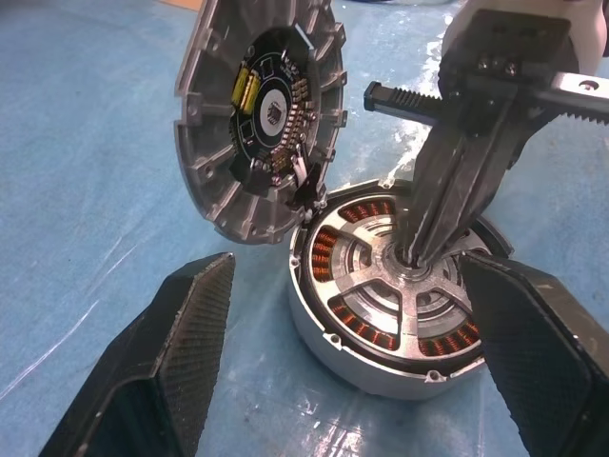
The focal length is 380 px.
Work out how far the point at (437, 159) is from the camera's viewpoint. The point at (437, 159) sits about 14.6 cm away.
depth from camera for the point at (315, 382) Approximately 14.8 cm.
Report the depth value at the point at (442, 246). Roughly 13.8 cm.
